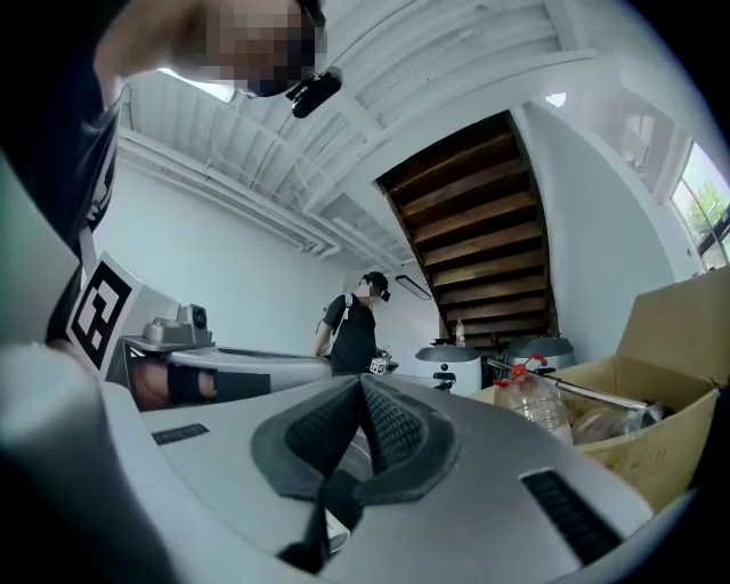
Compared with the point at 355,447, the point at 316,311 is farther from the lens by 5.7 ft.
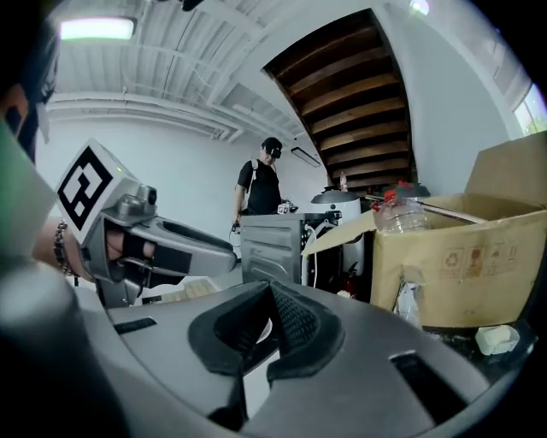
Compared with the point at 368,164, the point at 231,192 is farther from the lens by 2.0 ft.
